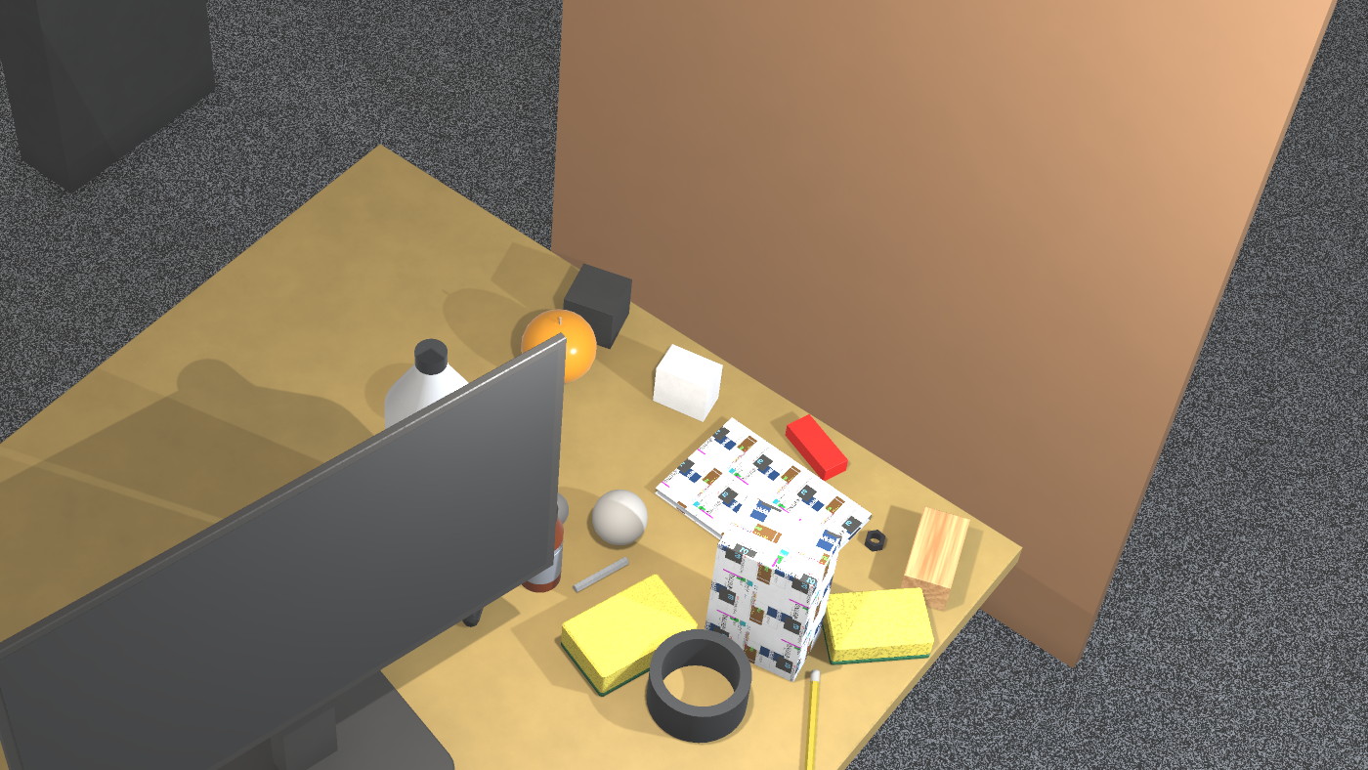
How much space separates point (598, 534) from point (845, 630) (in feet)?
0.884

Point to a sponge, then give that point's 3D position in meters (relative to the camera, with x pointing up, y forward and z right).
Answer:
(623,633), at (-0.242, 2.240, -0.058)

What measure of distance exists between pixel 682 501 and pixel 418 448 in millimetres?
543

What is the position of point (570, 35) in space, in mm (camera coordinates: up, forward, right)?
(445, 2932, -145)

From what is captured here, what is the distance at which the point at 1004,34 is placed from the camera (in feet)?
8.086

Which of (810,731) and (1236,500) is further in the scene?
(1236,500)

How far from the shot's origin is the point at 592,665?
7.276 feet

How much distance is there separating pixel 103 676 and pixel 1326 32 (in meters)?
2.778

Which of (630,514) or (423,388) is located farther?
(630,514)

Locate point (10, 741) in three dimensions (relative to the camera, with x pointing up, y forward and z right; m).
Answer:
(-0.275, 1.780, -0.521)

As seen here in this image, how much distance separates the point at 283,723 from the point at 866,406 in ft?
3.849

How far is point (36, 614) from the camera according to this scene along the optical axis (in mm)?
2247

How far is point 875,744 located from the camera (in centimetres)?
298.9

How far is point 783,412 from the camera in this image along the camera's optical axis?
247.9 centimetres

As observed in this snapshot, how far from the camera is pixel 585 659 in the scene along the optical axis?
2.226 metres

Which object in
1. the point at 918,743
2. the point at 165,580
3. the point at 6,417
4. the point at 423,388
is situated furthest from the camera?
the point at 6,417

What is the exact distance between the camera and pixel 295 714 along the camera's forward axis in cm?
204.7

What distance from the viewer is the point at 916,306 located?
111.45 inches
